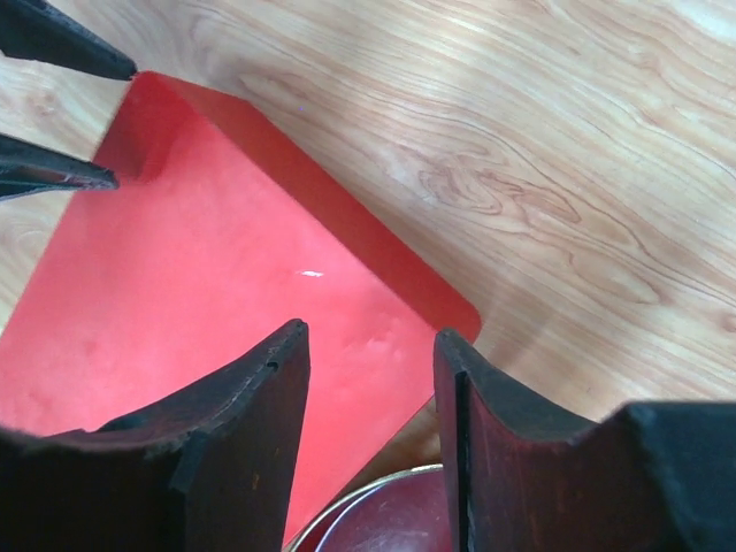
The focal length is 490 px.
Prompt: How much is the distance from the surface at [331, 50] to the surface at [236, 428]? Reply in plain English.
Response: It's about 0.232 meters.

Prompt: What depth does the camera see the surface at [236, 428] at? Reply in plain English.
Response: Maybe 0.089 meters.

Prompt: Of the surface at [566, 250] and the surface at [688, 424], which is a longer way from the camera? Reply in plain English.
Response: Farther: the surface at [566, 250]

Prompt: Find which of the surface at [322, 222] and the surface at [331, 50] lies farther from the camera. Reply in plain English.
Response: The surface at [331, 50], by depth.

